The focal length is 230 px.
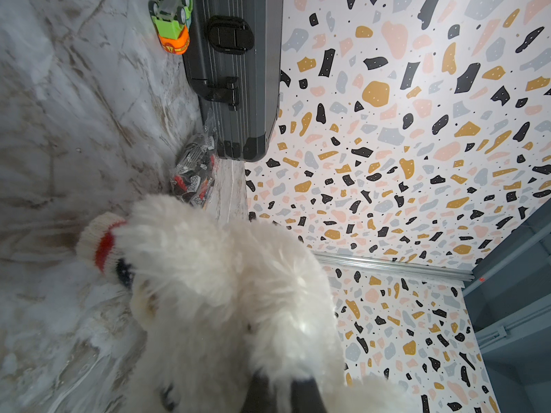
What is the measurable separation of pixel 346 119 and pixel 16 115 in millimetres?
601

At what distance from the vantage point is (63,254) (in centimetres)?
16.8

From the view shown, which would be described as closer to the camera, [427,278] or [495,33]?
[495,33]

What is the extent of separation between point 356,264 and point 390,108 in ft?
2.028

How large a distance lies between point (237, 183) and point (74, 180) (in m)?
0.448

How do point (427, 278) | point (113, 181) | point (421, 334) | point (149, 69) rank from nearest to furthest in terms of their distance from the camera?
point (113, 181), point (149, 69), point (421, 334), point (427, 278)

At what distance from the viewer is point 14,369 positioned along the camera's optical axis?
0.143 m

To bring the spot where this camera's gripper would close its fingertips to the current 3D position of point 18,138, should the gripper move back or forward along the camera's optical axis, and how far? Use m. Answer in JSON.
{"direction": "forward", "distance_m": 0.046}

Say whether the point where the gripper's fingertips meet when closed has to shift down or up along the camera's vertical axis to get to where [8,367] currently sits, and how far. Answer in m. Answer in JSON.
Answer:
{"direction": "down", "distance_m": 0.035}

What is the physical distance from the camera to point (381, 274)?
0.987 m

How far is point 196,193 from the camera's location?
0.302m

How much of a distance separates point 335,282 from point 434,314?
0.416 meters

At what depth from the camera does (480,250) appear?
0.864 metres

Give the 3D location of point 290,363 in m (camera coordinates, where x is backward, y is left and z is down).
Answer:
(-0.069, -0.005, 0.045)

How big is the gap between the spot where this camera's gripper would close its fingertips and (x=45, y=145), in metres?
0.182

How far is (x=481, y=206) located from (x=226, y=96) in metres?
0.855

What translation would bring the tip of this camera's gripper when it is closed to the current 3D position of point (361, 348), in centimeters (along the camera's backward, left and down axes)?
(-71.9, -31.1, 42.7)

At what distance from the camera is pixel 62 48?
15.7cm

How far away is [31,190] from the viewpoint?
5.73 inches

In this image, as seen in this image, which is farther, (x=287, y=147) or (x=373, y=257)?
(x=373, y=257)

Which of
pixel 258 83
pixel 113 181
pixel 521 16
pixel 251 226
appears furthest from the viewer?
pixel 521 16

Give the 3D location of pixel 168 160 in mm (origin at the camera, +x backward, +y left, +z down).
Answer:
(-289, 130, -52)

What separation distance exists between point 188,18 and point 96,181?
0.183m

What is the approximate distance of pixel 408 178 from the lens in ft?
2.298

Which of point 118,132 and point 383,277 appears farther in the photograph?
point 383,277

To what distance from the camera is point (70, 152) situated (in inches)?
6.59

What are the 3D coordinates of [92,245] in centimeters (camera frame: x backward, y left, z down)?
(-16.2, 12.6, 2.5)
